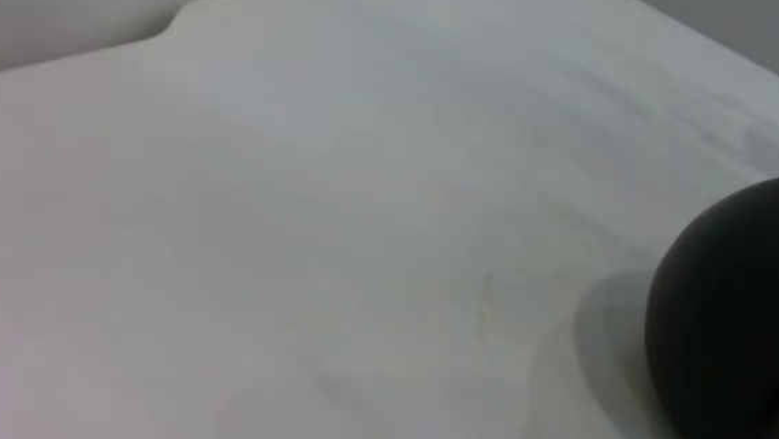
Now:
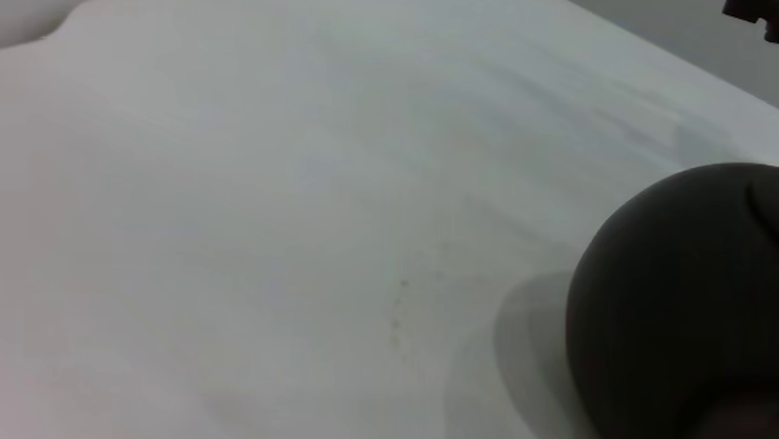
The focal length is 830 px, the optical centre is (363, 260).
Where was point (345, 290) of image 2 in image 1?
[434, 281]
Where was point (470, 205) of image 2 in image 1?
[550, 204]
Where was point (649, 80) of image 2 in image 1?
[724, 83]
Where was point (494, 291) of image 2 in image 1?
[573, 287]
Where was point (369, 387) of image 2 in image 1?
[459, 371]
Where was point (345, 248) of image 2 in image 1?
[433, 241]
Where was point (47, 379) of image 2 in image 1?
[177, 350]
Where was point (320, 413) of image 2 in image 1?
[415, 393]
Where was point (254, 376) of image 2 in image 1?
[356, 356]
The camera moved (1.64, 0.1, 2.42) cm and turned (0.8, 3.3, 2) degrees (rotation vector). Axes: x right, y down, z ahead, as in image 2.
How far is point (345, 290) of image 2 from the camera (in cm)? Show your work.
Match in image 1: (434, 281)
Lens distortion: small
Without the rotation = (434, 281) rotated by (-0.8, -3.3, -2) degrees = (387, 291)
Parallax in x = 387 - 345 = 42 px
Pixels from centre = 387 - 363 = 24 px
Depth = (focal length × move right - pixels from centre × move ahead) / parallax = (830 × 1.64 - 24 × 2.42) / 42 = (1361.2 - 58.08) / 42 = 1303.12 / 42 = 31.0 cm
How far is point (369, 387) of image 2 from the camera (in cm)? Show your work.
Match in image 1: (459, 371)
Lens distortion: small
Without the rotation = (459, 371) rotated by (-0.8, -3.3, -2) degrees = (415, 380)
Parallax in x = 415 - 369 = 46 px
Pixels from centre = 415 - 363 = 52 px
Depth = (focal length × move right - pixels from centre × move ahead) / parallax = (830 × 1.64 - 52 × 2.42) / 46 = (1361.2 - 125.84) / 46 = 1235.36 / 46 = 26.9 cm
